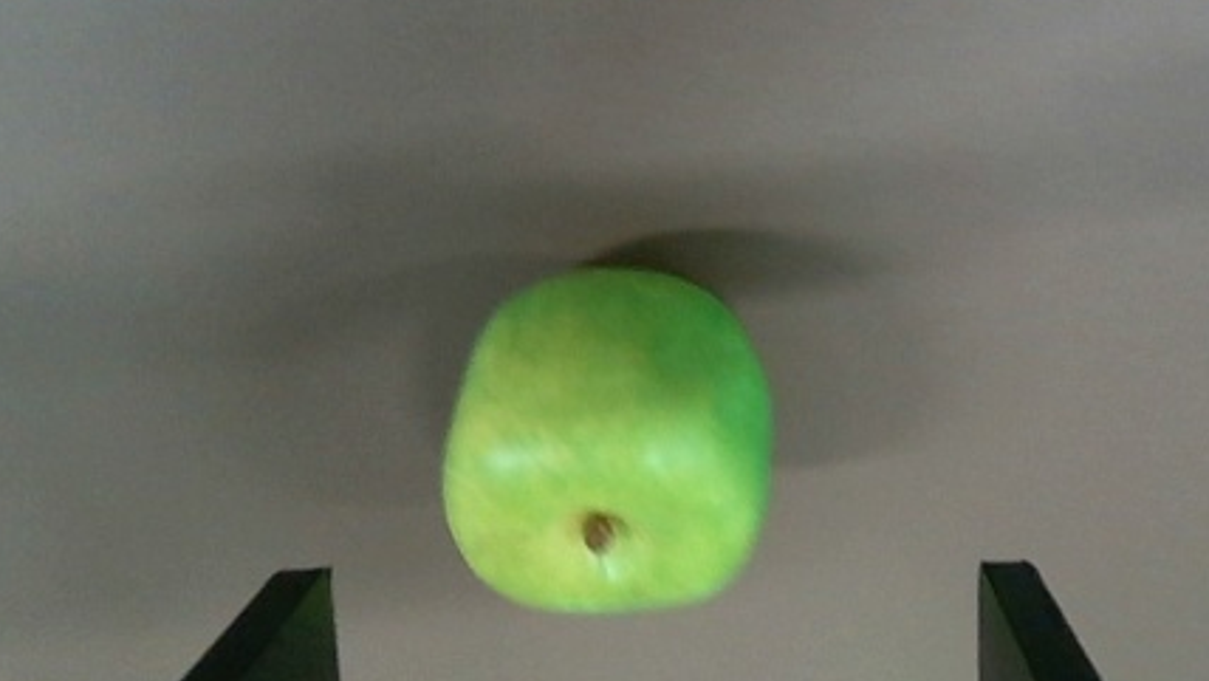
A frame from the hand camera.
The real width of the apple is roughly 0.075 m.
